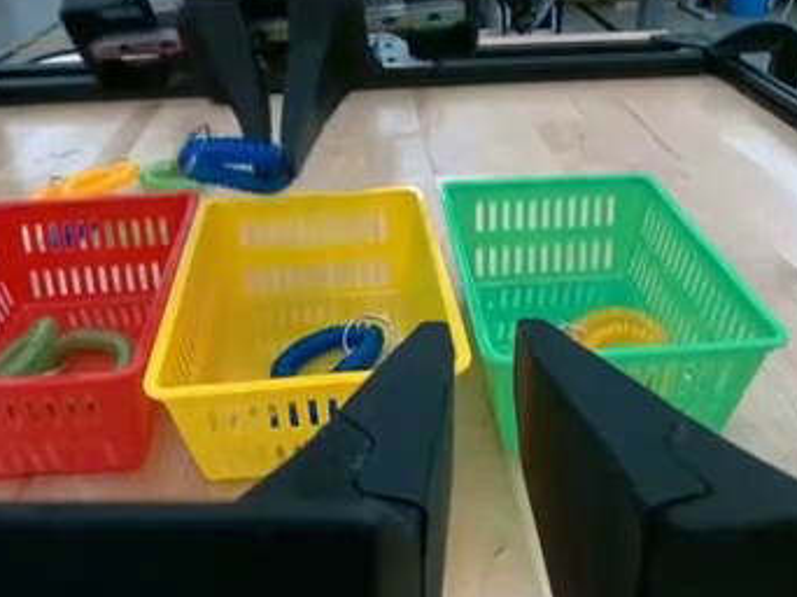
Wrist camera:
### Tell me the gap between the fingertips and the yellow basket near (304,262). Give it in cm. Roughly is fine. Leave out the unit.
28

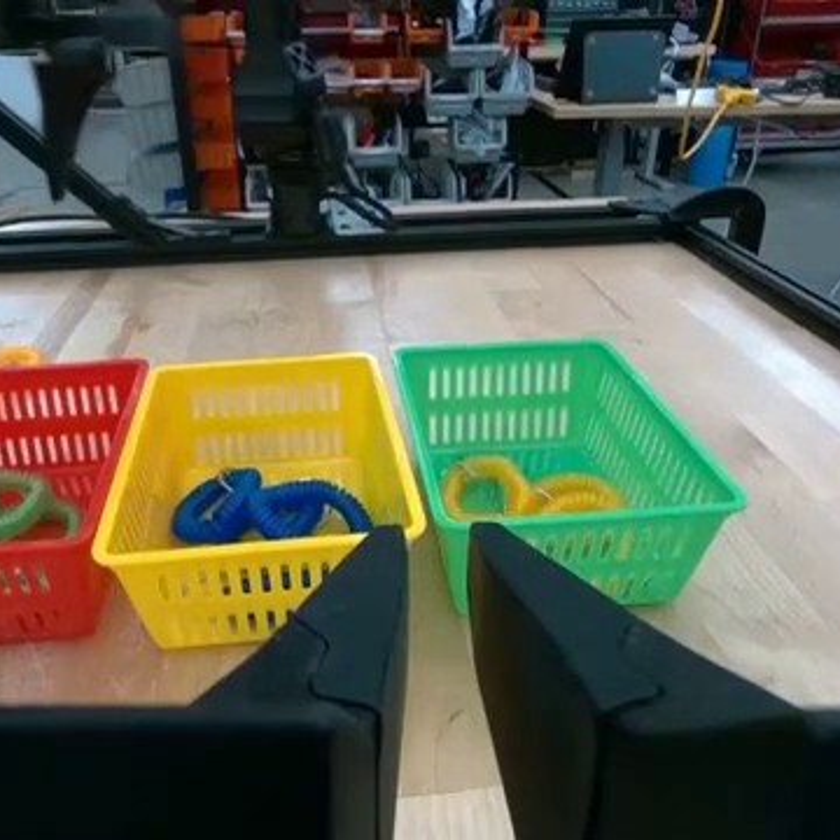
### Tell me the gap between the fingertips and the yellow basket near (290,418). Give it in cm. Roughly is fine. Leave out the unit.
28

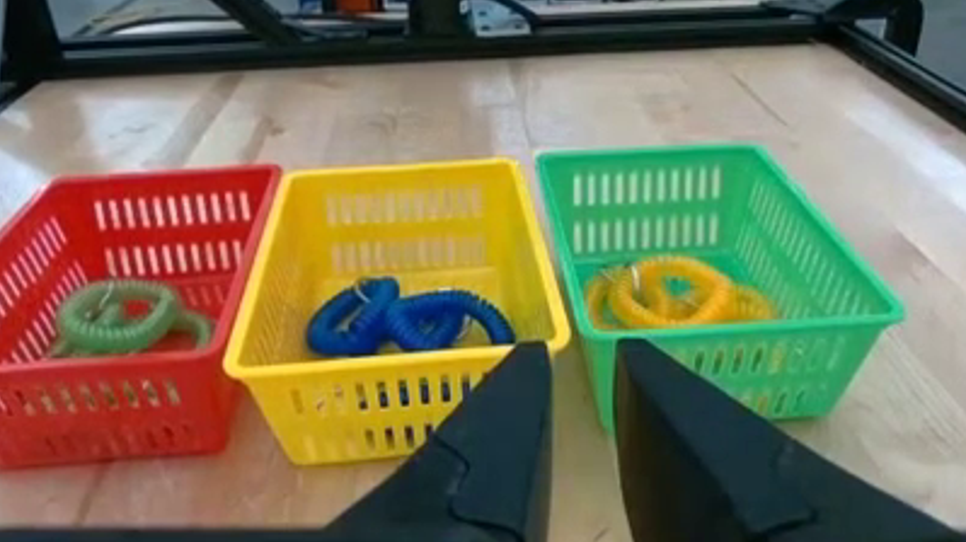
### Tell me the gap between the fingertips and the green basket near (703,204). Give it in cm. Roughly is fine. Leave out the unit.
29

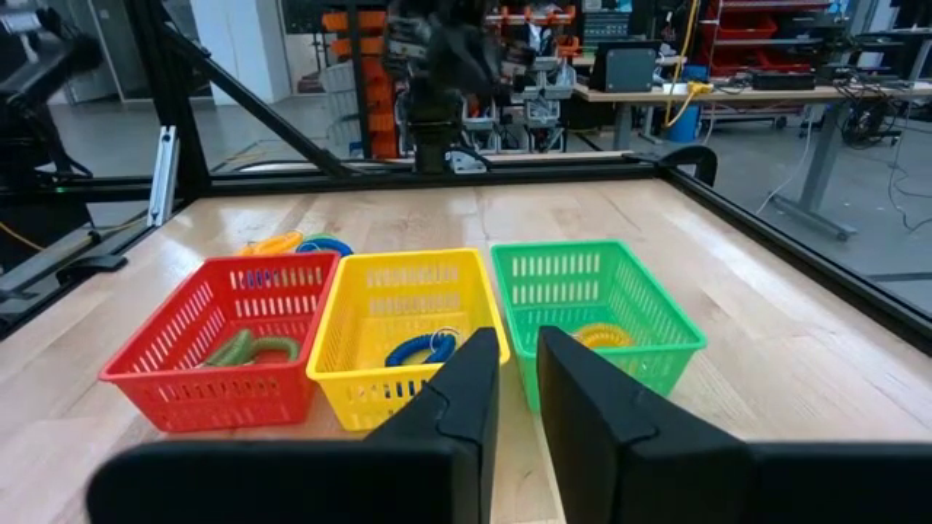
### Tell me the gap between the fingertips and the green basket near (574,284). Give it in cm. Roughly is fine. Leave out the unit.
30

